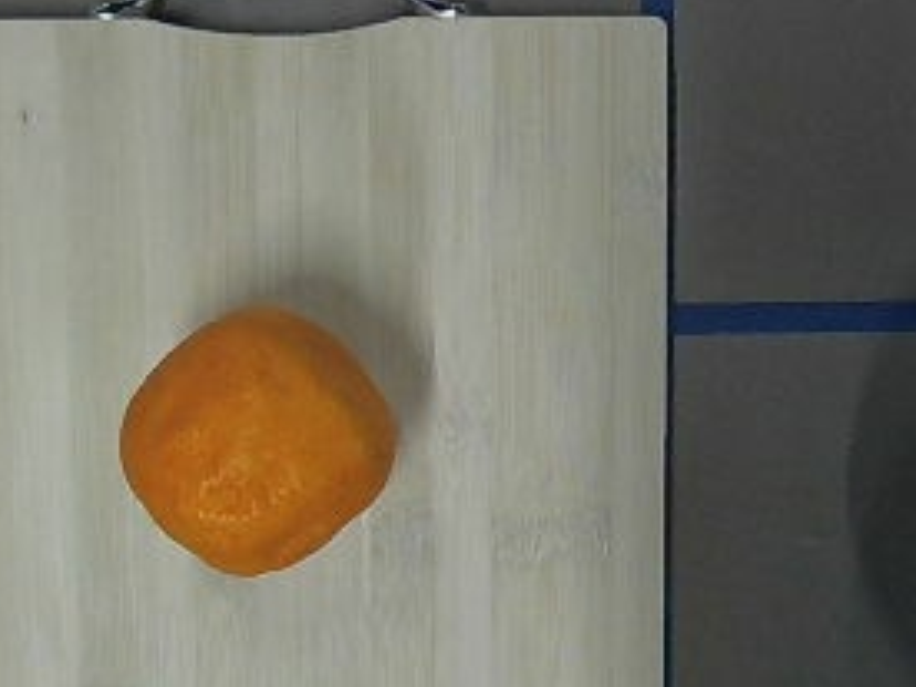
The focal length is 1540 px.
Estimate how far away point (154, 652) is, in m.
0.502
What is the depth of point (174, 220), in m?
0.485
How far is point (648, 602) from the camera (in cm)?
49.7
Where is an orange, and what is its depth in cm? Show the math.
Location: (260, 433)
Endpoints: (166, 531), (349, 348)
Size in pixels = sqrt((349 - 166)**2 + (531 - 348)**2) = 259 px
Actual size ~ 7.6 cm
Depth = focal length * actual size / size in pixels = 1540 * 7.6 / 259 = 45.2 cm
